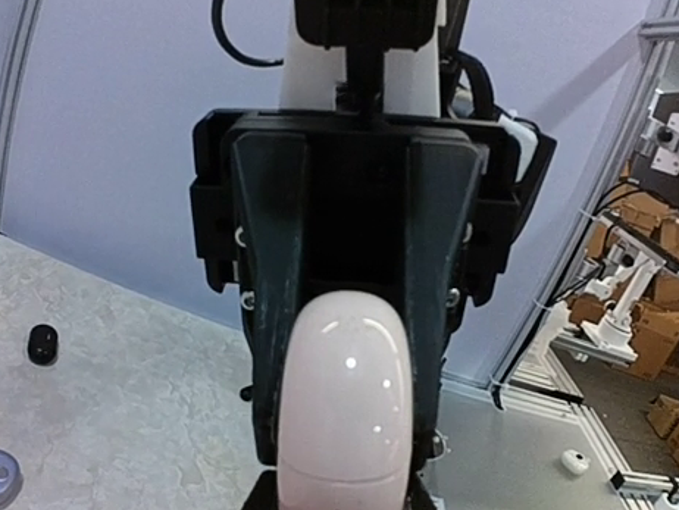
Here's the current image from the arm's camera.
Which is at less depth: the spot at pixel [443, 425] or the spot at pixel [415, 393]?
A) the spot at pixel [415, 393] B) the spot at pixel [443, 425]
A) the spot at pixel [415, 393]

Is the spot at pixel [631, 359] nearer the camera than the spot at pixel [103, 331], or is it the reverse?
A) the spot at pixel [631, 359] B) the spot at pixel [103, 331]
B) the spot at pixel [103, 331]

I want to know how far the spot at pixel [205, 478] is from the camera.
A) 2.686 m B) 0.886 m C) 1.543 m D) 0.509 m
D) 0.509 m

Find the depth of the spot at pixel [8, 269].
A) 1.288 m B) 0.685 m C) 2.421 m
B) 0.685 m

